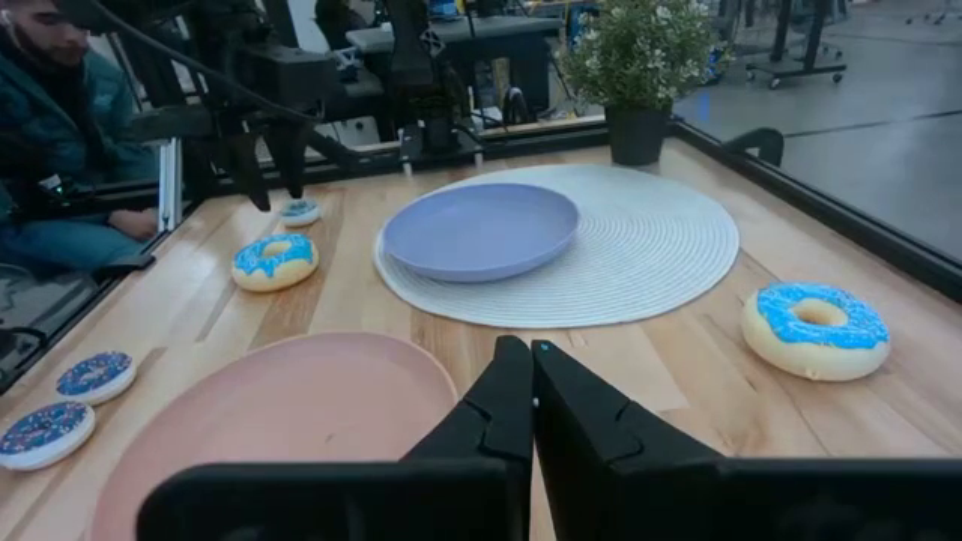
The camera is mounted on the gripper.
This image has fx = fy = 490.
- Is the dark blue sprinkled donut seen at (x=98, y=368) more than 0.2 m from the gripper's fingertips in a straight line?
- Yes.
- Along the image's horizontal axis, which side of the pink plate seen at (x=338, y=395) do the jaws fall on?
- Right.
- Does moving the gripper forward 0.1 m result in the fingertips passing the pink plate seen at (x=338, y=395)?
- No.
